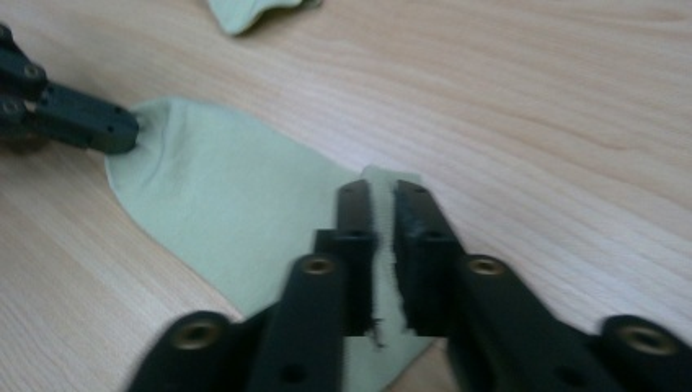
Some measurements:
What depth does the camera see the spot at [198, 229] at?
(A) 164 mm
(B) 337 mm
A
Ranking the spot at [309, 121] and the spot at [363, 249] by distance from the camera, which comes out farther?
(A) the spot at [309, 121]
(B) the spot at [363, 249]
A
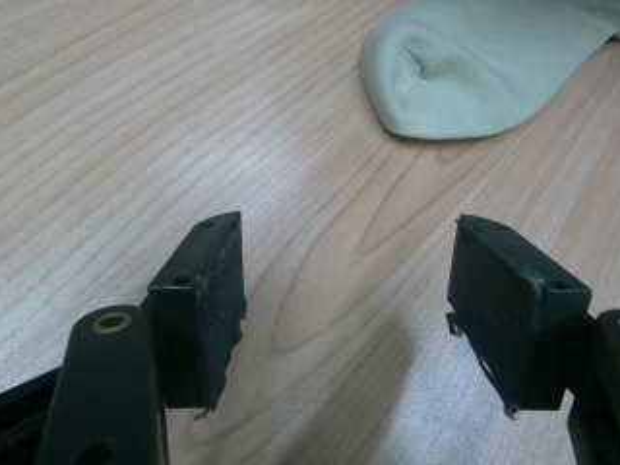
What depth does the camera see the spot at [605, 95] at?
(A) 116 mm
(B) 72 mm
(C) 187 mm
C
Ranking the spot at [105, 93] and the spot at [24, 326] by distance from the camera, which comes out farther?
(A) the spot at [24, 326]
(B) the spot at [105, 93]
B
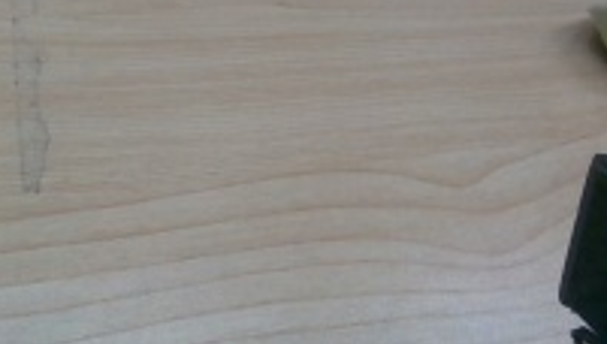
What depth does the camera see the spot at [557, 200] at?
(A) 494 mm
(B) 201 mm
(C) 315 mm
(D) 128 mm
B
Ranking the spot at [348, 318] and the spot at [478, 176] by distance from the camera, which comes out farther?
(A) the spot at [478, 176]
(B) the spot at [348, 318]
A
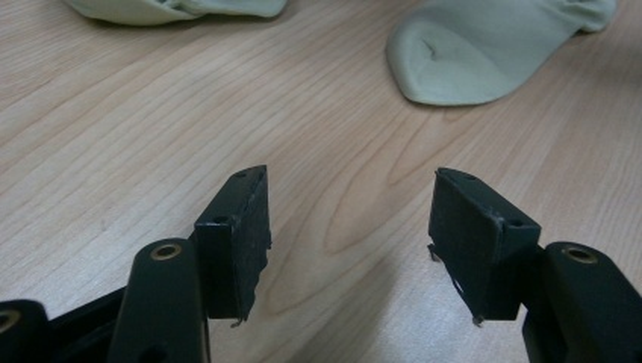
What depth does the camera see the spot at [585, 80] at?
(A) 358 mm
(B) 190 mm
B
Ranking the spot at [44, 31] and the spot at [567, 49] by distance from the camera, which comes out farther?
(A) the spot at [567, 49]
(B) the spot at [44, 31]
A
